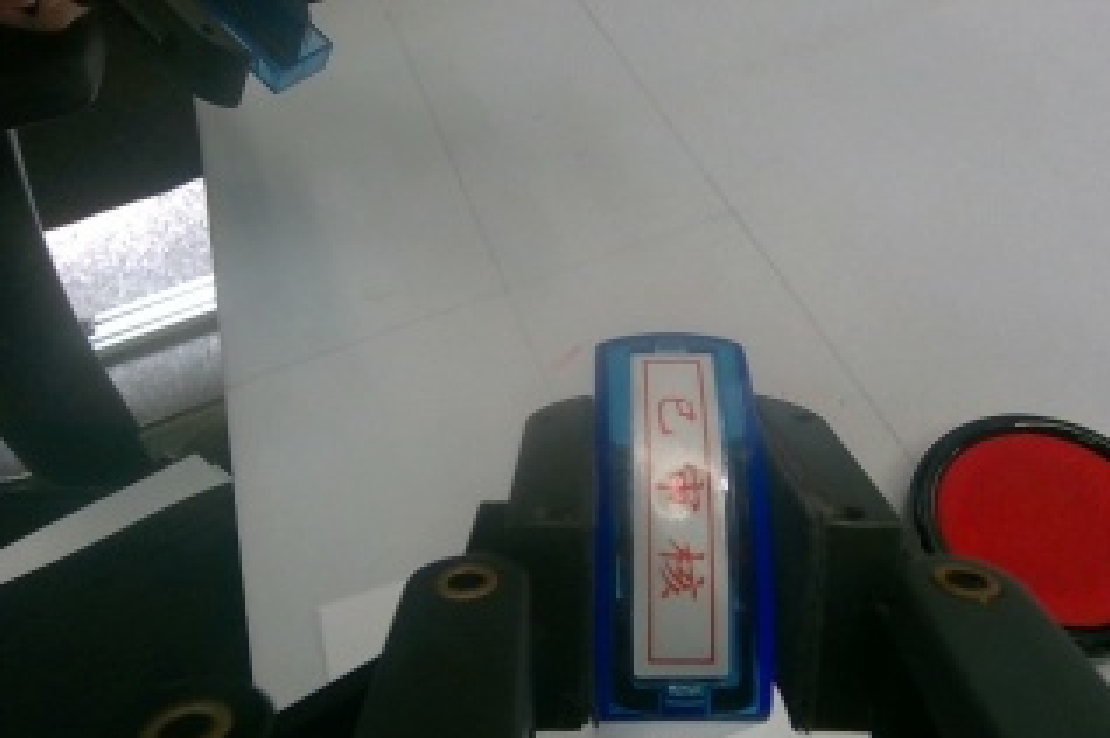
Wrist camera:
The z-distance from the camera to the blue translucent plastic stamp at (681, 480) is 9 cm.
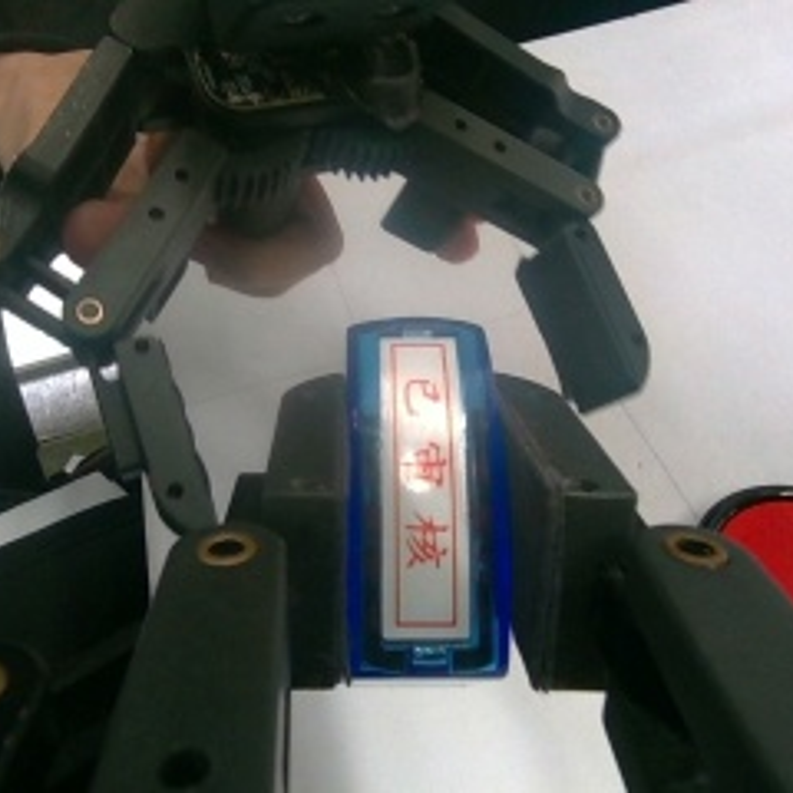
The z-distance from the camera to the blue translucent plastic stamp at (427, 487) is 9 cm.
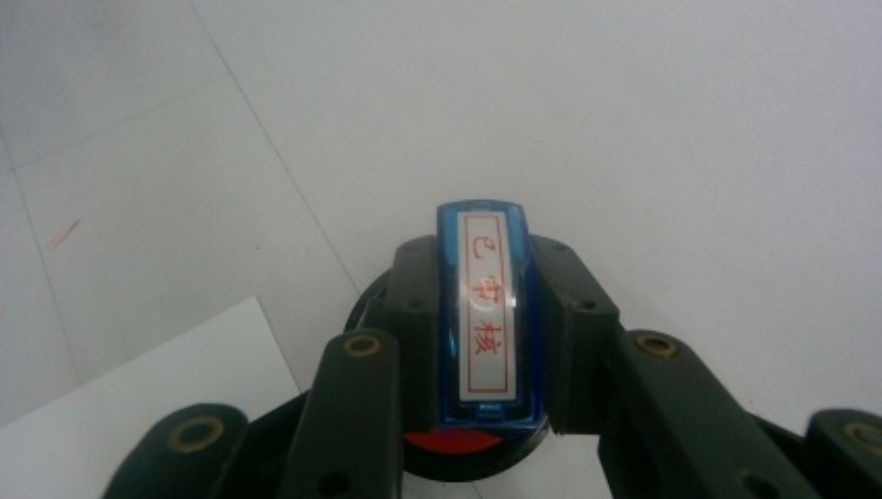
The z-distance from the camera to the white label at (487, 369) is 9 cm.
